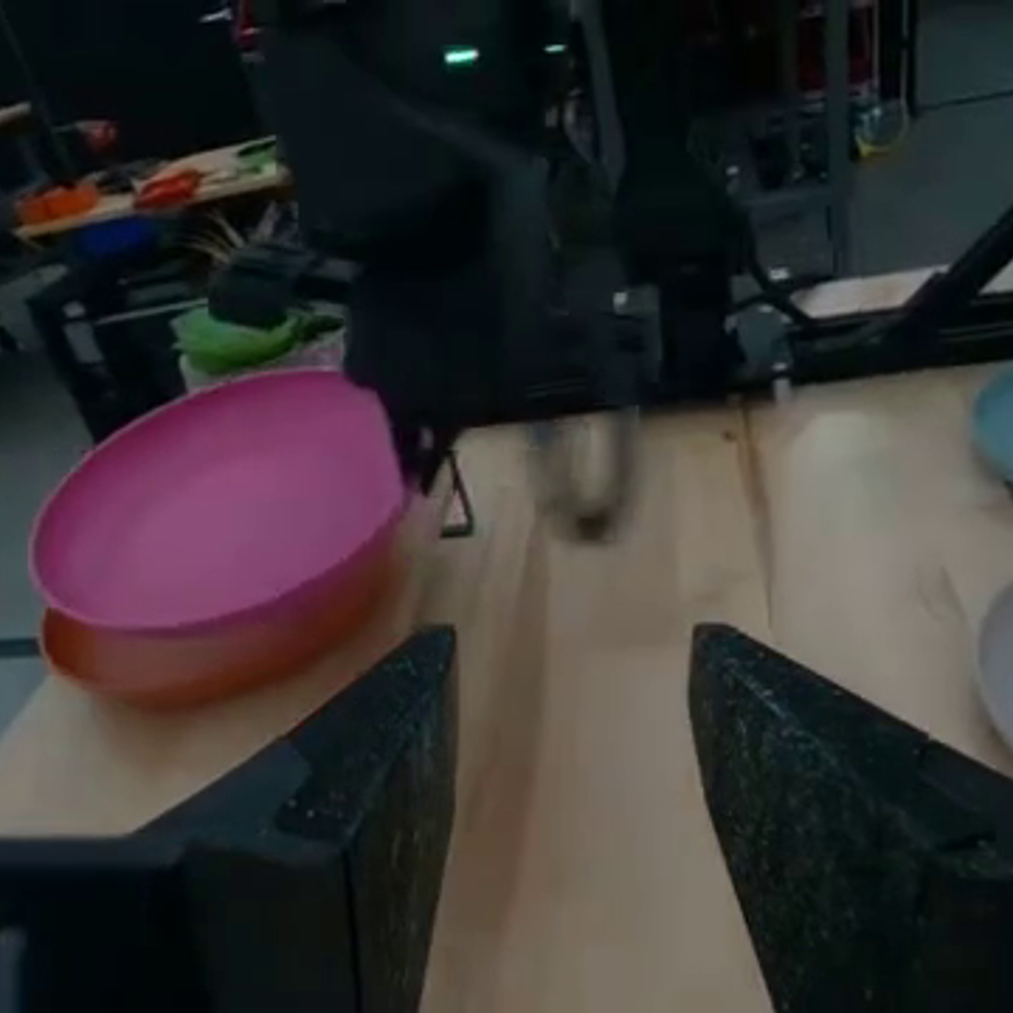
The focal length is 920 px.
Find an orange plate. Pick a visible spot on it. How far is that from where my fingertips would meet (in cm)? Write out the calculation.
Where the fingertips would meet: at (591, 675), depth ≈ 11.0 cm
Orange plate: at (167, 673), depth ≈ 42.6 cm
Forward = object depth - fingertip depth = 42.6 - 11.0 = 31.6 cm
Right of the fingertips ≈ -16.9 cm
Down from the fingertips ≈ 5.5 cm
Straight-line distance = sqrt(forward^2 + right^2 + down^2) = sqrt(31.6^2 + (-16.9)^2 + 5.5^2) = 36.3 cm
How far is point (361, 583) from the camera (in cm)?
44.1
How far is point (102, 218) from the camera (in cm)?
281.1
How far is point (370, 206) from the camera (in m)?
0.271
